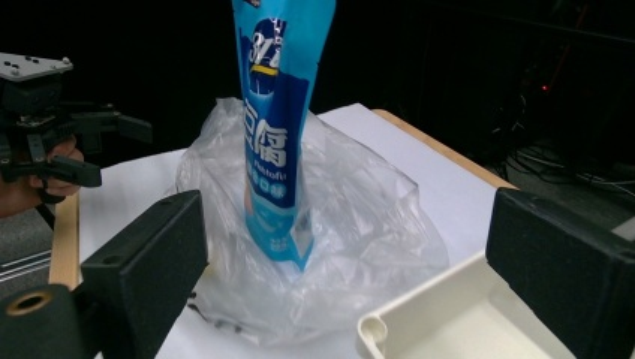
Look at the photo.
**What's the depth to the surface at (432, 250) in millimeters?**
Around 288 mm

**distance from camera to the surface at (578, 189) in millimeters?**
Around 1607 mm

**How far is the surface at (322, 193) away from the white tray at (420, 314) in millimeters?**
Around 208 mm

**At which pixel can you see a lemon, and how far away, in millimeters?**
No lemon in this image

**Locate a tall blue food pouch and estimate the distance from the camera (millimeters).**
(280, 135), 255 mm

